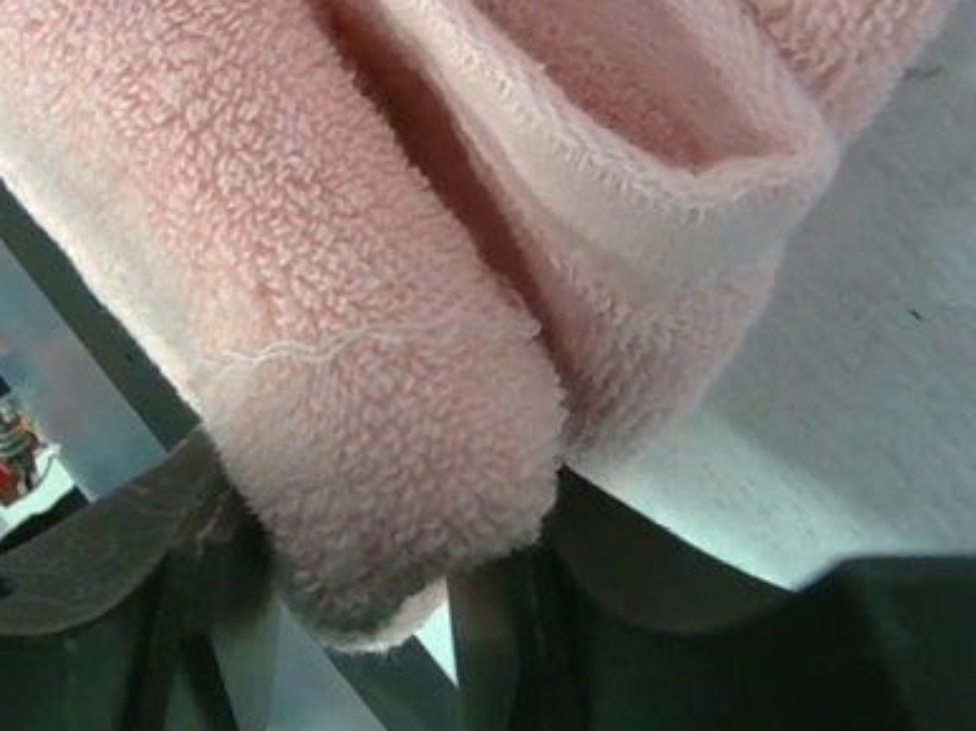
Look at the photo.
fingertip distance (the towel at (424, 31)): 6.7 centimetres
